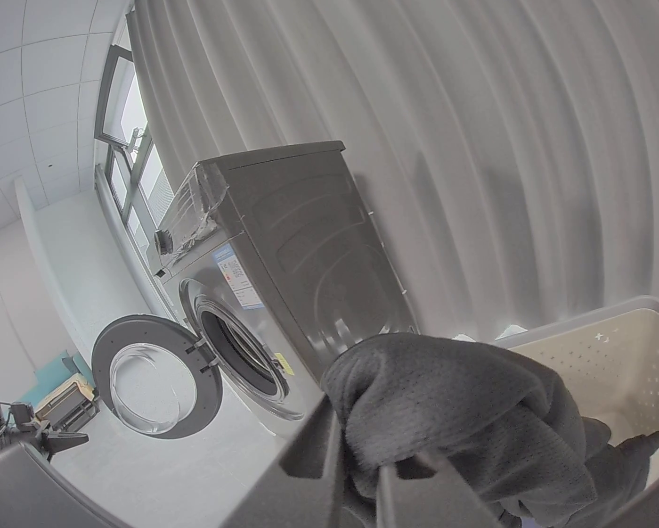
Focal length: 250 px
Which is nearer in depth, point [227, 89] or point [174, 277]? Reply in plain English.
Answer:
Point [174, 277] is nearer.
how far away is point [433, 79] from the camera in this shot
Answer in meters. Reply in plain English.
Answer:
0.53 metres or so.
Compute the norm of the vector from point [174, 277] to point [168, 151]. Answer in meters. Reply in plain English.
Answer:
Straight line: 1.11 metres.
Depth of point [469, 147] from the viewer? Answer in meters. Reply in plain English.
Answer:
About 0.58 metres.
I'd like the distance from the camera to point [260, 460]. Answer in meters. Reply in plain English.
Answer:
Maybe 0.76 metres.
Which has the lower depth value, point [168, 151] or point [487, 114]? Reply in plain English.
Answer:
It's point [487, 114].
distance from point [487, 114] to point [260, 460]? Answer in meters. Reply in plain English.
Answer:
The distance is about 1.31 metres.
